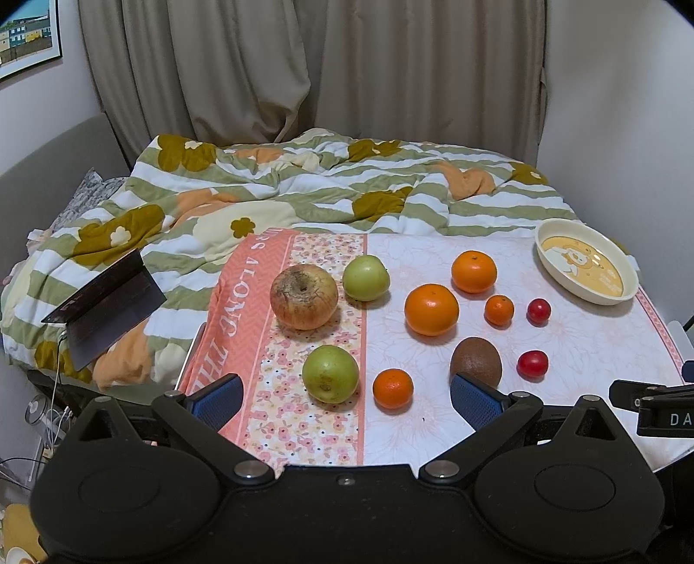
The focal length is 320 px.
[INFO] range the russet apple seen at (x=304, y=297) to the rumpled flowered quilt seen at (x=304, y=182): 75 cm
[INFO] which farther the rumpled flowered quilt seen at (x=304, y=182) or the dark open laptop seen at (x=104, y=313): The rumpled flowered quilt
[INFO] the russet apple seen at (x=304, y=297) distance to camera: 32 cm
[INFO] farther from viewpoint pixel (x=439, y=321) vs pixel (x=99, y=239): Pixel (x=99, y=239)
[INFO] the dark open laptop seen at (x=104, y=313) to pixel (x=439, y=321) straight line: 79 cm
